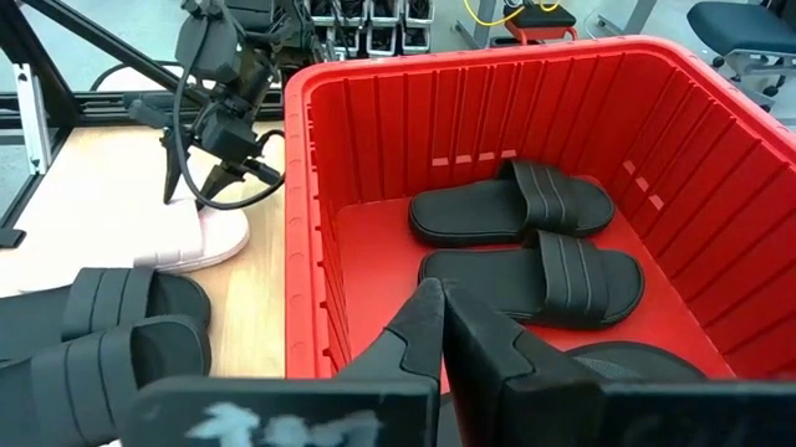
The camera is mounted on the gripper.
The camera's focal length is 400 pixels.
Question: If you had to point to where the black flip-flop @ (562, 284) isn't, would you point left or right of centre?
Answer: Left.

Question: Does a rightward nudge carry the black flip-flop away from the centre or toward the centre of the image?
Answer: Away from the centre.

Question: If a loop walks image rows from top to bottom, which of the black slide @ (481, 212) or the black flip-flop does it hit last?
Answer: The black flip-flop.

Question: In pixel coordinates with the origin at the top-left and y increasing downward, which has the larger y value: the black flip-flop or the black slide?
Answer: The black flip-flop.

